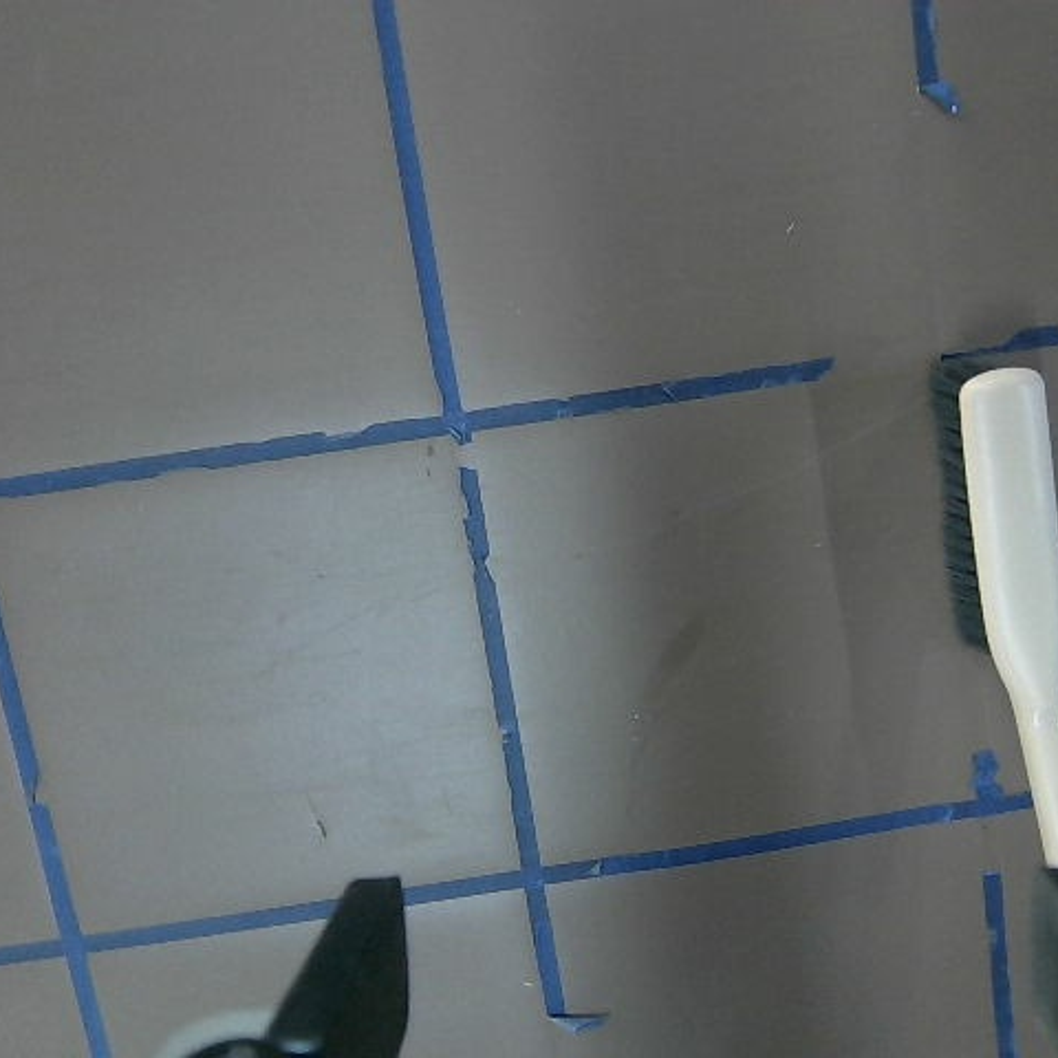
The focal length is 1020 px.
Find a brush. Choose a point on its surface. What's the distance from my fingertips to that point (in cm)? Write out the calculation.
Where the fingertips would meet: at (711, 899), depth ≈ 16.0 cm
Brush: at (1001, 505), depth ≈ 45.8 cm
Forward = object depth − fingertip depth = 45.8 − 16.0 = 29.8 cm
Right of the fingertips ≈ 15.3 cm
Down from the fingertips ≈ -7.0 cm
Straight-line distance = √(forward² + right² + down²) = √(29.8² + 15.3² + (-7.0)²) = 34.2 cm
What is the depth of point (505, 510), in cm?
50.0
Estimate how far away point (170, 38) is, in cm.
45.7
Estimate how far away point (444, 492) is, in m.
0.497
